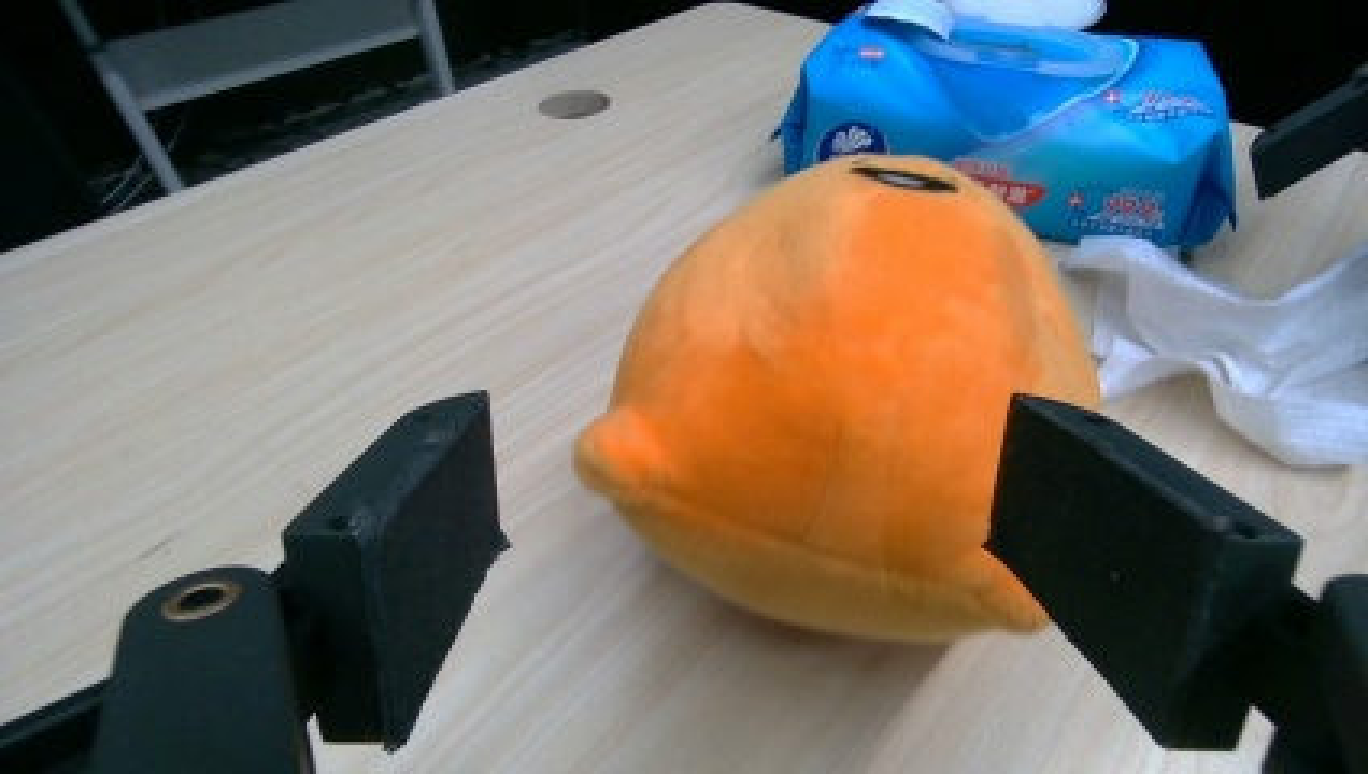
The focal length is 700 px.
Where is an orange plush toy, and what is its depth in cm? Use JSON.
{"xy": [856, 314], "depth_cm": 14.9}
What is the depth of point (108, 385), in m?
0.29
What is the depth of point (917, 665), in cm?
19.5
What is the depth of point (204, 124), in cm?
186.9
